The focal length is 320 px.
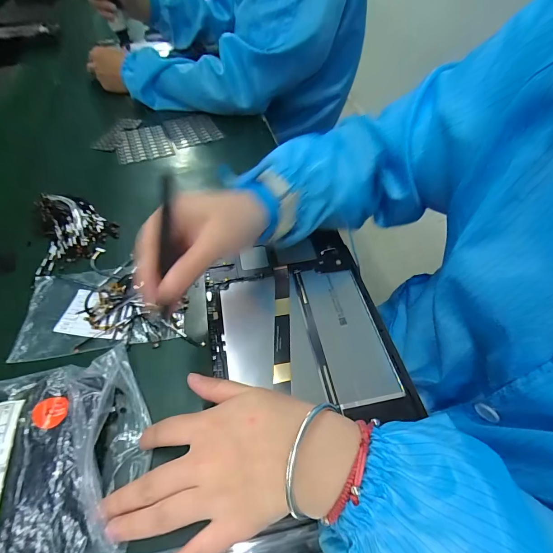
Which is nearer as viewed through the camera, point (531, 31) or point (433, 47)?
point (531, 31)

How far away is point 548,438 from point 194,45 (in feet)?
3.022

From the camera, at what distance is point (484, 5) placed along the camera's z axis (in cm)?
78.8

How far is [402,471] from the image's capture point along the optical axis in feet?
0.538

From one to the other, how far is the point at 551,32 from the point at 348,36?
483 millimetres

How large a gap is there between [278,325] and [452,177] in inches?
7.48

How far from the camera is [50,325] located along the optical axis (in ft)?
1.014

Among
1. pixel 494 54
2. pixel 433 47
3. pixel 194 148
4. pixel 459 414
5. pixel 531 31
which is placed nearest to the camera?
pixel 531 31

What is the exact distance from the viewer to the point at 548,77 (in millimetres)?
178

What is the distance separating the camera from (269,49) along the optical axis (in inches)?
19.14

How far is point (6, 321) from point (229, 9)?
62.71 inches

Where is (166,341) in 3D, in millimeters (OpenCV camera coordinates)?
(-103, 61, 298)

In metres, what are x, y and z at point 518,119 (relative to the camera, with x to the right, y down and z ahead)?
(0.150, -0.097, 0.196)

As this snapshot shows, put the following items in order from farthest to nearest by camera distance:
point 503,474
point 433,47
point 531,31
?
point 433,47, point 531,31, point 503,474

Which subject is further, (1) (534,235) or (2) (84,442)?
(2) (84,442)

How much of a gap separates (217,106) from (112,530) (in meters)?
0.581

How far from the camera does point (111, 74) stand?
597 mm

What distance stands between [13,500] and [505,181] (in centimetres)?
39.2

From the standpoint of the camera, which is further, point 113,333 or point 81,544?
point 113,333

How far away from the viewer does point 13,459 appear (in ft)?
0.734

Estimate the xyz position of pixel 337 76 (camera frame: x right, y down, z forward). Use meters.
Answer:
(0.120, -0.392, 0.621)

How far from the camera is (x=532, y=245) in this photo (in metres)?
0.204

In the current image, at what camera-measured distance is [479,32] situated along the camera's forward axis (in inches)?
33.17
